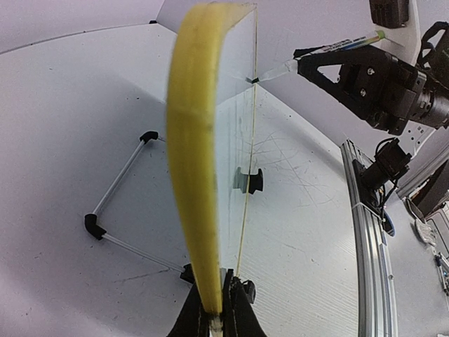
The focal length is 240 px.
Question: Right or left: which way to slide the gripper toward the marker? Tell me briefly.
Answer: Right, judging by the image.

Question: How far in the gripper's pointing direction does the marker lie beyond the fingertips? Tell me briefly.
Answer: Approximately 5.6 inches.

Question: To center the gripper's aim on the yellow-rimmed whiteboard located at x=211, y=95, which vertical direction in the camera picture? Tell me briefly.
Answer: Up from the camera's view.

